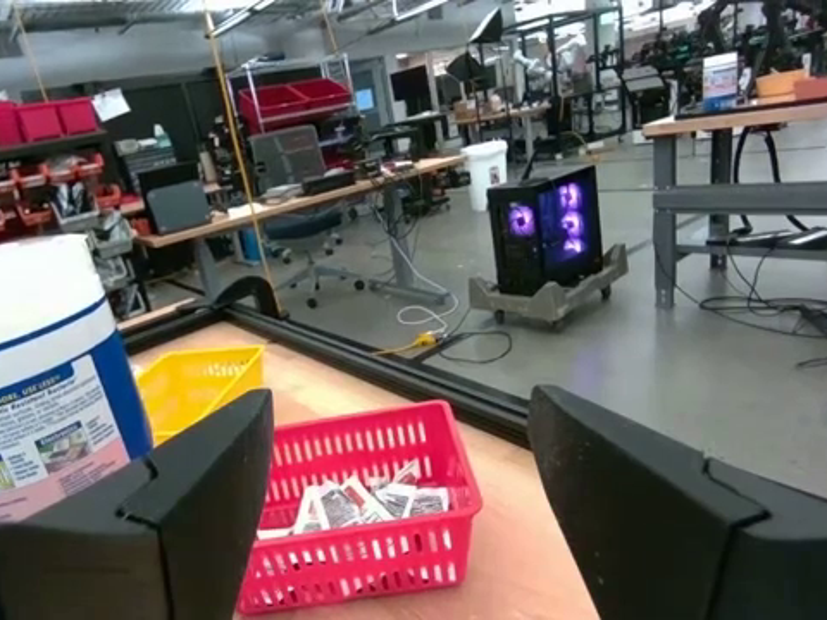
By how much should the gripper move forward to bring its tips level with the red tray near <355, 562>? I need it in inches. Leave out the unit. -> 5.5
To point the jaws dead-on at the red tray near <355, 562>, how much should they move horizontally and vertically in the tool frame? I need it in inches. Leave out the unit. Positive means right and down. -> [-0.2, 7.0]
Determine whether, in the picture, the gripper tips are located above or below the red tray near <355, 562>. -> above
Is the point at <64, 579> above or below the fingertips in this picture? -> below
